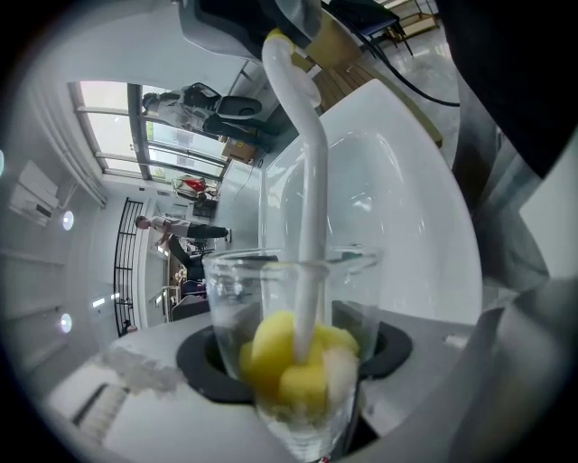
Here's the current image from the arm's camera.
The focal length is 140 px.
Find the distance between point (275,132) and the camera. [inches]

56.4in

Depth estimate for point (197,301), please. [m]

1.044m

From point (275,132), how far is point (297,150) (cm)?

156.9cm

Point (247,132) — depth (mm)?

1322mm

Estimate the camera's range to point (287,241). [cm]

30.8cm

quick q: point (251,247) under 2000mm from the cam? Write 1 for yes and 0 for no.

1

